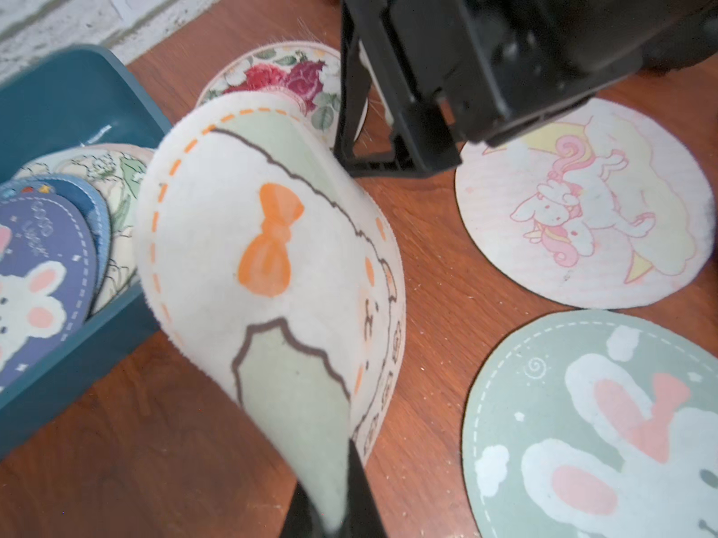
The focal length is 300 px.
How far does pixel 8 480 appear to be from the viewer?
0.192 metres

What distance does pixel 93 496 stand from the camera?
18.8 centimetres

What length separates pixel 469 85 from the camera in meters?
0.094

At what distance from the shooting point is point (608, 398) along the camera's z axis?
199mm

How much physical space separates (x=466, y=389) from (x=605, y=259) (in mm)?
133

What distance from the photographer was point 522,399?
200 mm

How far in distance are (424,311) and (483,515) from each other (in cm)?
11.7

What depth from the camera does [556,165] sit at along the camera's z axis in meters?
0.258

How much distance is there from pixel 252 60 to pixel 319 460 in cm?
37.5

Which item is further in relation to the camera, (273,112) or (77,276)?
(77,276)

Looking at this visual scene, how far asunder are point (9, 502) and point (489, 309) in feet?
1.186

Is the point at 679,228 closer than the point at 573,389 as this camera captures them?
No

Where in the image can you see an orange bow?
(269, 261)

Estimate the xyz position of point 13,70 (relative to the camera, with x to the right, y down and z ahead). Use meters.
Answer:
(-0.358, -0.194, 0.286)

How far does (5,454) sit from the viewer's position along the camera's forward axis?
0.194 meters

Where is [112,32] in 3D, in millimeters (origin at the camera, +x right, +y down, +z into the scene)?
(-279, -251, 324)

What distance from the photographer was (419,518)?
18.1cm

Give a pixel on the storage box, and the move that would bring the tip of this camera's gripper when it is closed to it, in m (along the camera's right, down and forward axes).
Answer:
(27,106), offset (-0.287, -0.188, 0.152)

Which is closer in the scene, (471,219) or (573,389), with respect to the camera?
(573,389)
